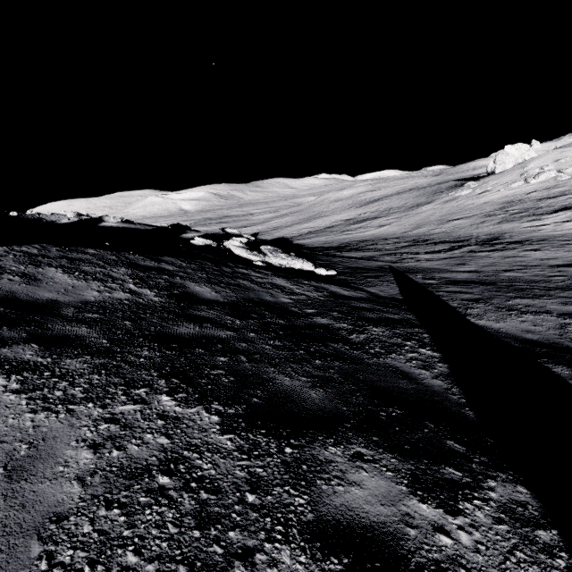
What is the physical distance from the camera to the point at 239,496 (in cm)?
204

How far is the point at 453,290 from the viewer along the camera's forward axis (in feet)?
32.0

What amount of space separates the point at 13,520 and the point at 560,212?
2949 centimetres

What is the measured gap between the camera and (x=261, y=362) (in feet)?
12.9

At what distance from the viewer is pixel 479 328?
654 cm

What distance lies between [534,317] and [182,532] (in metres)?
8.64

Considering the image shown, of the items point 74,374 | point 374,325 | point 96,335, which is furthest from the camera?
point 374,325

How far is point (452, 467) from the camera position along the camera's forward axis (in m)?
2.57

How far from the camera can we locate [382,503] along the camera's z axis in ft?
7.04

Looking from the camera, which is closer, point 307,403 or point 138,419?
point 138,419

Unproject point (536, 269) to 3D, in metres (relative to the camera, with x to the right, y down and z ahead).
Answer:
(10.57, -0.70, 12.05)

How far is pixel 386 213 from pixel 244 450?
42629 mm

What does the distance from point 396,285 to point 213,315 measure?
7.49 meters

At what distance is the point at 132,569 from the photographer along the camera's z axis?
5.17ft

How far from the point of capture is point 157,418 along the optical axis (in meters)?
2.61

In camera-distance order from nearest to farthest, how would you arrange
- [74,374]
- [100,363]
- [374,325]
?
1. [74,374]
2. [100,363]
3. [374,325]

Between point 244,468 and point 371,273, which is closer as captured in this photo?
point 244,468

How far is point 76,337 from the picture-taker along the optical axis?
3.78 metres

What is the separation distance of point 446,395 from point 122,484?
3.80 metres

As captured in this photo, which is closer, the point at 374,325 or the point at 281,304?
the point at 374,325

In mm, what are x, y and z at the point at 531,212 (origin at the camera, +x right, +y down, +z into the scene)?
(19287, -5797, 22484)

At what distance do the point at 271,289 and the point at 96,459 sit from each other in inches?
246

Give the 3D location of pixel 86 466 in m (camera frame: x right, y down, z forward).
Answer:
(-1.46, 1.32, 2.09)
